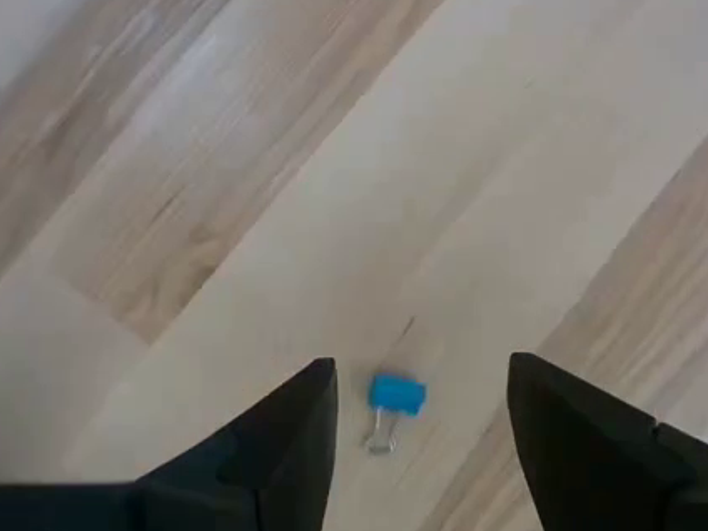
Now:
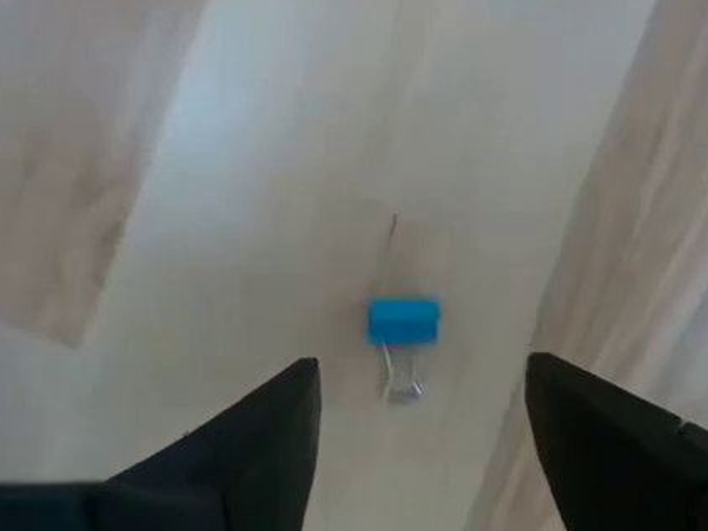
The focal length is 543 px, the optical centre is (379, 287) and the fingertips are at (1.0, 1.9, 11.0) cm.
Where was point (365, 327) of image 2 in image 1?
[367, 392]
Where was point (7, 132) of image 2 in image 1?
[159, 175]
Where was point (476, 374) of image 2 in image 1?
[438, 447]
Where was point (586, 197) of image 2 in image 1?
[551, 342]
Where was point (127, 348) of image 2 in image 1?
[187, 357]
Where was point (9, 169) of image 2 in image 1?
[150, 201]
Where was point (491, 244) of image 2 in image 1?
[475, 355]
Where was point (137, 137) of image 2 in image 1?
[247, 208]
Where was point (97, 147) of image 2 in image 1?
[216, 206]
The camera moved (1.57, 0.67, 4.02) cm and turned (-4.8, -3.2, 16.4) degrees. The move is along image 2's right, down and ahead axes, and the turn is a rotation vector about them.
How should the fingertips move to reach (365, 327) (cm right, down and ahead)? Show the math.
In image 1: (367, 392)
Lens distortion: small
Without the rotation = (367, 392) rotated by (4.8, 3.2, -16.4) degrees = (420, 341)
Disparity in x = 420 - 365 = 55 px
Pixels from centre = 420 - 379 = 41 px
Depth = (focal length · move right - pixels from centre · move ahead) / disparity = (543 · 1.57 - 41 · 4.02) / 55 = (852.51 - 164.82) / 55 = 687.69 / 55 = 12.5 cm
Right of the camera = (x - centre x) · depth / focal length = (365 - 379) · 12.5 / 543 = -0.3 cm
Down from the camera = (y - centre y) · depth / focal length = (327 - 287) · 12.5 / 543 = 0.9 cm
From the fingertips = (right, down, depth) - fingertips = (-0.3, 0.9, 12.5) - (1.0, 1.9, 11.0) = (-1.3, -1.0, 1.5) cm
Is that point where the fingertips would close? no
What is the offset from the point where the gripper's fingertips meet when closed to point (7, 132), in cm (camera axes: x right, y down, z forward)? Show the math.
In image 1: (159, 175)
Lens distortion: small
Without the rotation = (159, 175) rotated by (4.8, 3.2, -16.4) degrees = (161, 193)
Disparity in x = 161 - 7 = 154 px
Pixels from centre = 161 - 379 = -218 px
Depth = (focal length · move right - pixels from centre · move ahead) / disparity = (543 · 1.57 - (-218) · 4.02) / 154 = (852.51 - (-876.36)) / 154 = 1728.87 / 154 = 11.2 cm
Right of the camera = (x - centre x) · depth / focal length = (7 - 379) · 11.2 / 543 = -7.7 cm
Down from the camera = (y - centre y) · depth / focal length = (132 - 287) · 11.2 / 543 = -3.2 cm
From the fingertips = (right, down, depth) - fingertips = (-7.7, -3.2, 11.2) - (1.0, 1.9, 11.0) = (-8.7, -5.1, 0.2) cm
Is that point where the fingertips would close? no
